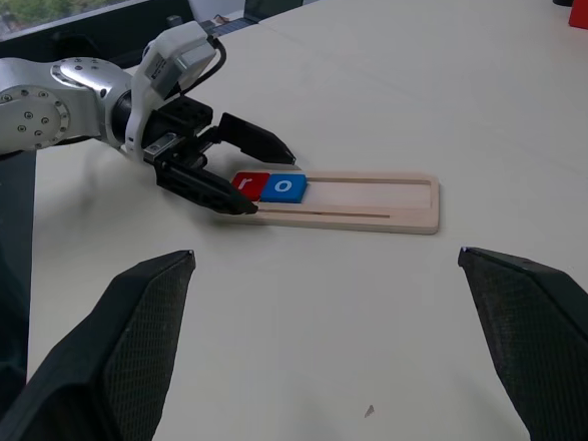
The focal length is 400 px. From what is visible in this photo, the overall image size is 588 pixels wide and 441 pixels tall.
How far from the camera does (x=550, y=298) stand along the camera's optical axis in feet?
0.230

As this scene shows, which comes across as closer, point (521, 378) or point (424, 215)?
point (521, 378)

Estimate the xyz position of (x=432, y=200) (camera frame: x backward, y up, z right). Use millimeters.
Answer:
(-269, 13, 93)

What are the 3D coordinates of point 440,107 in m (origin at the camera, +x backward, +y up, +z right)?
(-0.370, 0.105, 0.136)

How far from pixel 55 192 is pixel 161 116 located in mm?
153

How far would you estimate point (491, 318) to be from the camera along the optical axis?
9.0 centimetres

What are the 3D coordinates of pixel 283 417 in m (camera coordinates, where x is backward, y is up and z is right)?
(-0.176, -0.088, -0.004)

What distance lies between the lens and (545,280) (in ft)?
0.243

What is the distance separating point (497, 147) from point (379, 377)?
0.217 meters

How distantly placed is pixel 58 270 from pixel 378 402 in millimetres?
244

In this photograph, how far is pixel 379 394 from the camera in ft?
0.581

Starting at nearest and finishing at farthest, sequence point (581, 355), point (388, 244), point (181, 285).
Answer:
point (581, 355) → point (181, 285) → point (388, 244)

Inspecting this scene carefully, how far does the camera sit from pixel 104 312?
6.6cm

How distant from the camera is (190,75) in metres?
0.270

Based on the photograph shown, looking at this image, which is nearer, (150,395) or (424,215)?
(150,395)

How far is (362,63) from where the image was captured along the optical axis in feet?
1.566

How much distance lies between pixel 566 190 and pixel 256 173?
0.219 m

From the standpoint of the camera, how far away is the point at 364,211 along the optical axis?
0.274 meters

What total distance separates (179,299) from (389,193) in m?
0.221

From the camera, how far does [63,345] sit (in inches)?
2.37

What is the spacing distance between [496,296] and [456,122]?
11.65 inches

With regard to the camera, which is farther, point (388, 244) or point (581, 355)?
point (388, 244)

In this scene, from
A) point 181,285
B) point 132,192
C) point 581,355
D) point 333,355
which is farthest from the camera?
point 132,192
